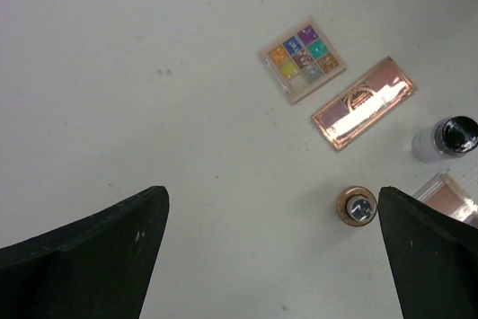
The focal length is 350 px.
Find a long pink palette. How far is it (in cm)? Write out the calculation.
Location: (364, 102)
Edge pixels: (323, 135), (402, 72)
Size in pixels = sqrt((402 - 323)**2 + (135 - 72)**2) = 101 px
Actual size ~ 10.6 cm
Depth = focal length * actual size / size in pixels = 350 * 10.6 / 101 = 36.7 cm
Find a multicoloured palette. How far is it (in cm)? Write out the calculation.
Location: (301, 59)
Edge pixels: (276, 77), (329, 42)
Size in pixels = sqrt((329 - 276)**2 + (77 - 42)**2) = 64 px
Actual size ~ 6.9 cm
Depth = focal length * actual size / size in pixels = 350 * 6.9 / 64 = 37.7 cm
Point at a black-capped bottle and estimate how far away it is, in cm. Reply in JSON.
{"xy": [455, 136], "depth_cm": 27.2}
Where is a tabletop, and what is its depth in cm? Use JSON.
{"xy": [131, 70], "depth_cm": 40.4}
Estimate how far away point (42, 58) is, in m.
0.42
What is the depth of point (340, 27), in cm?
38.2
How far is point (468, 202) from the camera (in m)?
0.34
